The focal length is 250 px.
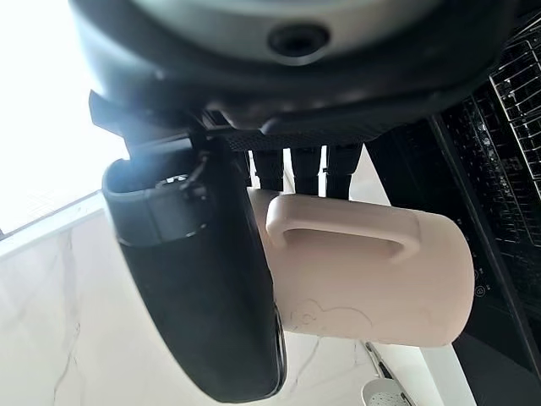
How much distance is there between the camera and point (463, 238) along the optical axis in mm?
116

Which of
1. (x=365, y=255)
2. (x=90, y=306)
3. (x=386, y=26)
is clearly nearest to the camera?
(x=386, y=26)

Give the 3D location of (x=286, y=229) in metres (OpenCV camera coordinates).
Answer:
(0.007, 0.007, 0.101)

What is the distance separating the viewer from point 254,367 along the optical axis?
0.255 ft

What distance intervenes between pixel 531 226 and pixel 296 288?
41.8 cm

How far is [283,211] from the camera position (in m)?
0.100

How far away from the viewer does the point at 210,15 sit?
0.135 feet

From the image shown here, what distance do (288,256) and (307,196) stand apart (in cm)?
2.6

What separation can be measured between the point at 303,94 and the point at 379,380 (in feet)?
2.484

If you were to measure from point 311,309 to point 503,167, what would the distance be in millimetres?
390

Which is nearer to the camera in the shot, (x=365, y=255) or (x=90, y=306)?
(x=365, y=255)

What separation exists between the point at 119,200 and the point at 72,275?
3.198 feet

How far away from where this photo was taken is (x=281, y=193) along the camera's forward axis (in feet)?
0.393

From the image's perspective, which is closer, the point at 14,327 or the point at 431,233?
the point at 431,233

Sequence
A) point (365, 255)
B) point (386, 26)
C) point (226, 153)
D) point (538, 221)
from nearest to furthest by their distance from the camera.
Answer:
point (386, 26)
point (226, 153)
point (365, 255)
point (538, 221)

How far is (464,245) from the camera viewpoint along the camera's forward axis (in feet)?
0.372

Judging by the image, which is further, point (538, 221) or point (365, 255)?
point (538, 221)

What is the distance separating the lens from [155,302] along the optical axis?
64mm

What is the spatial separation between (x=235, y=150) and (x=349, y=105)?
0.145 feet

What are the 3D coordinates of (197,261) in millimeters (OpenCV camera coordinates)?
(-17, 12, 61)

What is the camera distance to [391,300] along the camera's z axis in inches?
4.35

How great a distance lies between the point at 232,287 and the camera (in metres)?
0.066

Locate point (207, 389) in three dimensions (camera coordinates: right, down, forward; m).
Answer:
(-0.019, 0.054, 0.079)
